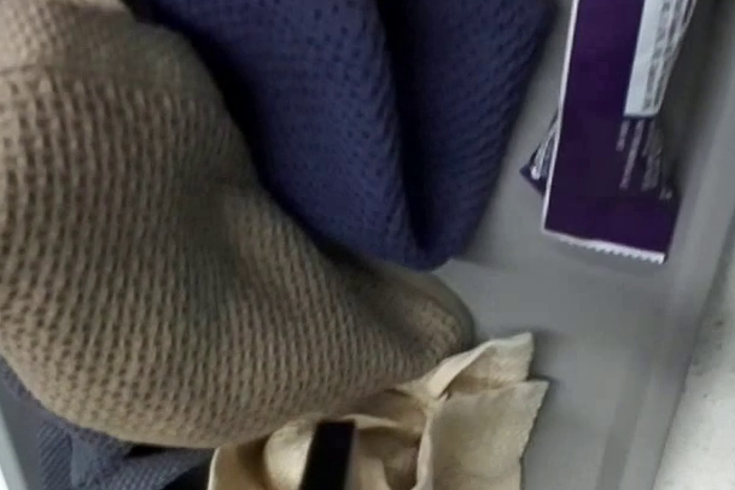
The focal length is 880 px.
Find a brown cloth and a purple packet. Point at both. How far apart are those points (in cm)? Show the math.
Brown cloth: pixel (184, 328), depth ≈ 25.3 cm
Purple packet: pixel (596, 169), depth ≈ 26.0 cm
Difference in the image plane ≈ 12.9 cm
Depth difference = 26.0 - 25.3 = 0.7 cm
Straight-line distance = √(difference in the image plane² + depth difference²) = √(12.9² + 0.7²) = 12.9 cm
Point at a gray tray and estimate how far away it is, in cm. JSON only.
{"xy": [607, 308], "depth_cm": 31.3}
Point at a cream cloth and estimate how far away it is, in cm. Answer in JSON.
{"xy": [447, 425], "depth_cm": 32.1}
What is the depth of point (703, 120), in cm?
25.6
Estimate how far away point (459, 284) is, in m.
0.32
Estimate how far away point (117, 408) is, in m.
0.26
